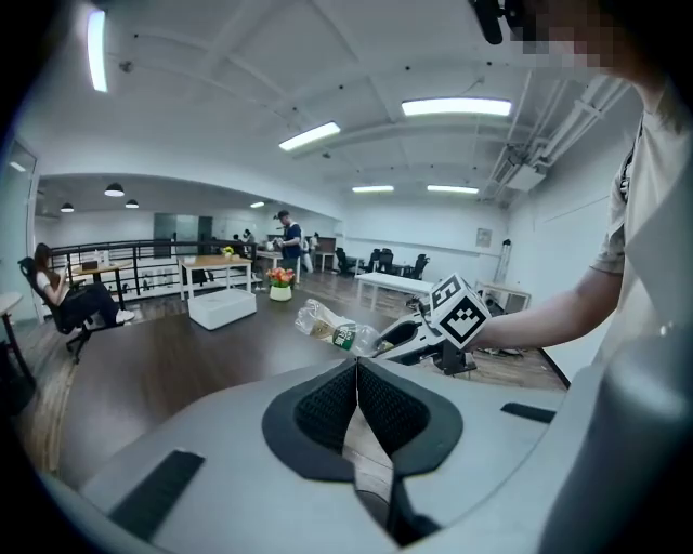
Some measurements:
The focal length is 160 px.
Find the depth of the surface at (443,213).
4.7 meters
Looking at this photo, what's the depth of the surface at (342,254)?
5.5 meters
What is the distance between the camera and the surface at (436,255)?
5.1 meters
how far is the surface at (342,254) from the surface at (443,213) in real life
3.6 meters
How far are the surface at (436,255) and the surface at (496,219) from each other?
2.2 meters
Please tell me the depth of the surface at (440,212) as seen from the camera.
4.7 meters
Along the viewing direction, how far away is the surface at (496,219)?
3.9 meters
